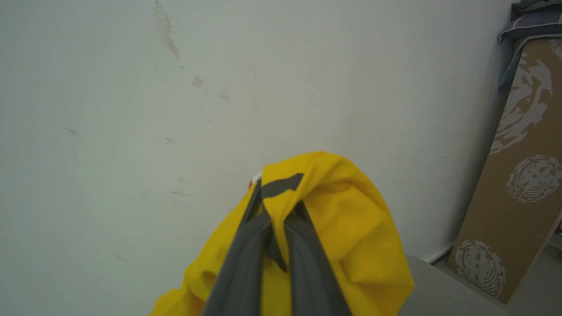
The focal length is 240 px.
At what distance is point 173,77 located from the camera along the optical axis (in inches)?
13.29

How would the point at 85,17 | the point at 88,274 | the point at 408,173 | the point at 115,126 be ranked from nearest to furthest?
the point at 85,17 < the point at 115,126 < the point at 88,274 < the point at 408,173

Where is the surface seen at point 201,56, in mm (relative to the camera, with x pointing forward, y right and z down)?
(344, -118, -148)

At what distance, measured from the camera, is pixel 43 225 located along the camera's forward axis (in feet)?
1.106

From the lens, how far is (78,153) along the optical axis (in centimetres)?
32.6

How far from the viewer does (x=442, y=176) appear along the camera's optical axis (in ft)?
2.555

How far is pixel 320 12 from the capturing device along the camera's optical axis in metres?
0.396

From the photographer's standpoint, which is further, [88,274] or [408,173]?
[408,173]

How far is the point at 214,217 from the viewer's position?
451 mm

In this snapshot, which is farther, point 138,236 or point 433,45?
point 433,45

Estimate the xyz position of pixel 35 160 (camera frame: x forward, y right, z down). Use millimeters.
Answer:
(305, -326, 4)

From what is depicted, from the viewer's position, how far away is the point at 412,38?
50.8 cm

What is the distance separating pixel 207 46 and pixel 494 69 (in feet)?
2.767

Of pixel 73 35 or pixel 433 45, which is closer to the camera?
pixel 73 35

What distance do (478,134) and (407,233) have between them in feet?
1.387

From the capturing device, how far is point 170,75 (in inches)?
13.20

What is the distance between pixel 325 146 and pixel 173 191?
0.305 meters

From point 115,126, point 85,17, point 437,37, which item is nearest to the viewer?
point 85,17

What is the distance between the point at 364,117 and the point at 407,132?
16.4cm

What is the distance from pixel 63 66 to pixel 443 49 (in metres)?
0.742

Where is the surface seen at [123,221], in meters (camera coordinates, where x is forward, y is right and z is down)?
(0.385, -0.255, 0.103)

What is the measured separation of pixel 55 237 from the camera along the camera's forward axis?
34.9 centimetres

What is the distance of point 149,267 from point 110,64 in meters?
0.344
